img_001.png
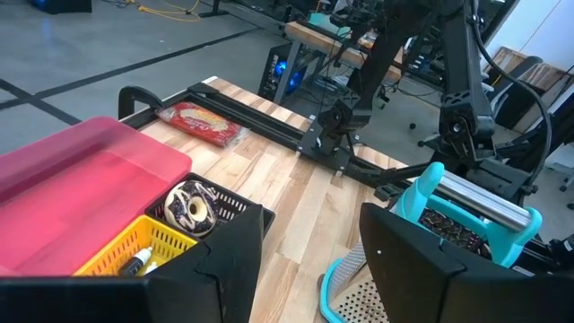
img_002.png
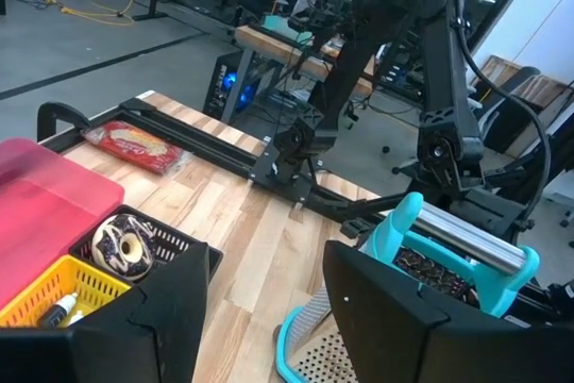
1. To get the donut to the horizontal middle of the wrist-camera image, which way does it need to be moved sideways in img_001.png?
Right
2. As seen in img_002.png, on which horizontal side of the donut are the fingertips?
Right
